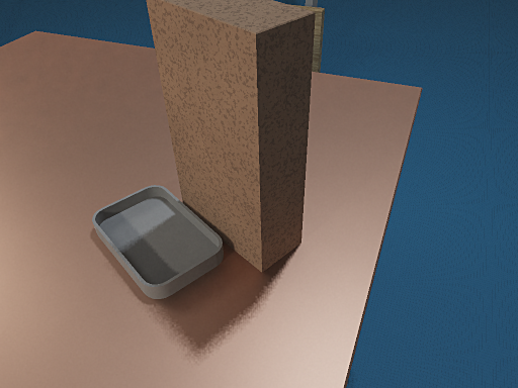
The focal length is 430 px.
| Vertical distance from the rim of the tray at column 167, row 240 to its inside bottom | 1.6 cm |
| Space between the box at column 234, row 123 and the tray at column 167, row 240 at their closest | 0.4 cm |
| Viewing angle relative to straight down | 50 deg |
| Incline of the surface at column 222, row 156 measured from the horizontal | 90 deg |
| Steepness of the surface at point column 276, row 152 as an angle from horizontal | 90 deg |
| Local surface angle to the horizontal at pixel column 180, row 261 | 0 deg |
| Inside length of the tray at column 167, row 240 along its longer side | 14.5 cm |
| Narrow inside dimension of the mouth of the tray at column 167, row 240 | 9.1 cm |
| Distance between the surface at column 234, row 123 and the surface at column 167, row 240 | 19.2 cm |
